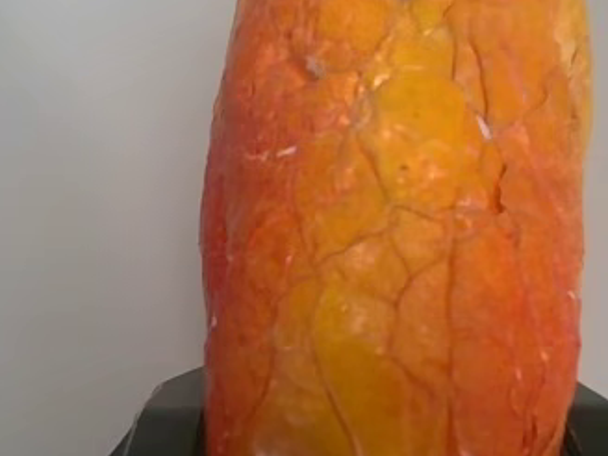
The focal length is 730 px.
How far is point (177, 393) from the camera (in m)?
0.075
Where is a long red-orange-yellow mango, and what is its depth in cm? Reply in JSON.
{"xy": [392, 223], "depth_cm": 6.0}
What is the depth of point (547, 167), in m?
0.065
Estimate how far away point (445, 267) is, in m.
0.060
